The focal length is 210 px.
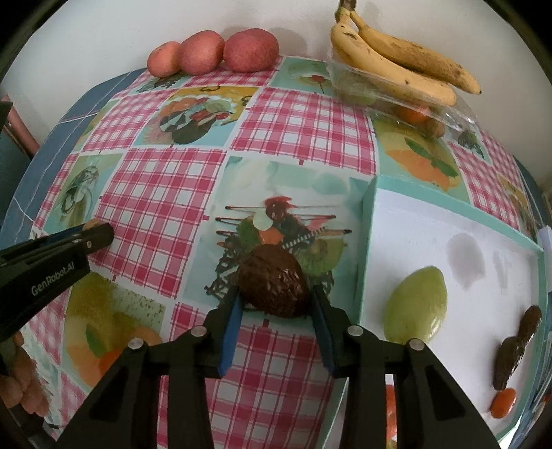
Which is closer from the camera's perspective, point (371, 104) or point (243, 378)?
point (243, 378)

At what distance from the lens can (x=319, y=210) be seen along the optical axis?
0.147 metres

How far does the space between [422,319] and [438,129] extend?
222 mm

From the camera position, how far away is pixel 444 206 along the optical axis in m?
0.124

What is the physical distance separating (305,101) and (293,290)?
0.663ft

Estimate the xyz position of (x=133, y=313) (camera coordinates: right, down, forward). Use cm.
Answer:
(-10.3, 5.5, 12.2)

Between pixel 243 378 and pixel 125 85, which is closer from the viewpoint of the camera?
pixel 243 378

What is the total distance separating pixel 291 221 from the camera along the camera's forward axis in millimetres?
145

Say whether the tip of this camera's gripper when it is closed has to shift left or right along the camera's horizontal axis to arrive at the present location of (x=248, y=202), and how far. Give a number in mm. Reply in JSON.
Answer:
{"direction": "left", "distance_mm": 20}

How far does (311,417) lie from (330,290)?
0.287 feet

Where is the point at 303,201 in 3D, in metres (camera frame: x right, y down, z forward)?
(0.020, -0.025, 0.150)

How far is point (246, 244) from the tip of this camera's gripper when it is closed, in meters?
0.039

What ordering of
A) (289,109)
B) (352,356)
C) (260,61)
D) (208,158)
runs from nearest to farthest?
1. (352,356)
2. (208,158)
3. (289,109)
4. (260,61)

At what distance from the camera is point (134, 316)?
12.1cm

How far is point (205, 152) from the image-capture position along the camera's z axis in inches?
6.61

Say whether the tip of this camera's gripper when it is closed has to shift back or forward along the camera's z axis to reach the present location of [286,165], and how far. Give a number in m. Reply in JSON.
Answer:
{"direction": "forward", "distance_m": 0.030}

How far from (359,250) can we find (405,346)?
0.080 m

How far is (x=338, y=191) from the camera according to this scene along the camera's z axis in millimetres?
151

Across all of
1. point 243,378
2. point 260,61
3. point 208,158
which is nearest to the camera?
point 243,378

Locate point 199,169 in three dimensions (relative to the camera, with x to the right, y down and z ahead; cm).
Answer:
(-6.2, -5.6, 16.2)

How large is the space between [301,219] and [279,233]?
18mm

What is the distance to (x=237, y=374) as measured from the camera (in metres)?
0.110

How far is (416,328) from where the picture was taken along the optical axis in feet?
0.272

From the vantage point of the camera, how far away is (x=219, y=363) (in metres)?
0.061

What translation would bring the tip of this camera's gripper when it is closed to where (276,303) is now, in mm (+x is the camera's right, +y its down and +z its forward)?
(0, -4, -29)

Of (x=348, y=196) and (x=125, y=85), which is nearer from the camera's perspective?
(x=348, y=196)

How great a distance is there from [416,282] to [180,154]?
0.205 m
